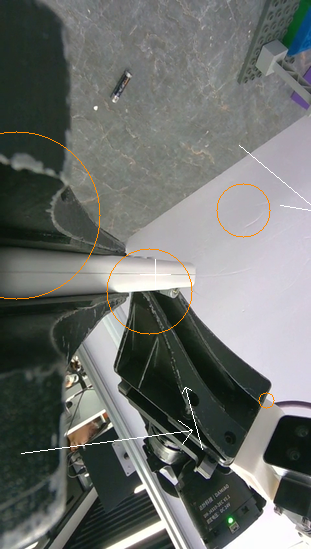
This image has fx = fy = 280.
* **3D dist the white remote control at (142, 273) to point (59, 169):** 10 centimeters
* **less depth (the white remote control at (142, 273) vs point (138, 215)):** the white remote control at (142, 273)
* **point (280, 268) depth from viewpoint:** 78 centimeters
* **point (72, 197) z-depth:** 8 centimeters
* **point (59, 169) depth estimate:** 3 centimeters
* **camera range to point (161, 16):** 33 centimeters
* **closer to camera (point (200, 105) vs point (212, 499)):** point (212, 499)
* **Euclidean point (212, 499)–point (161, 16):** 51 centimeters
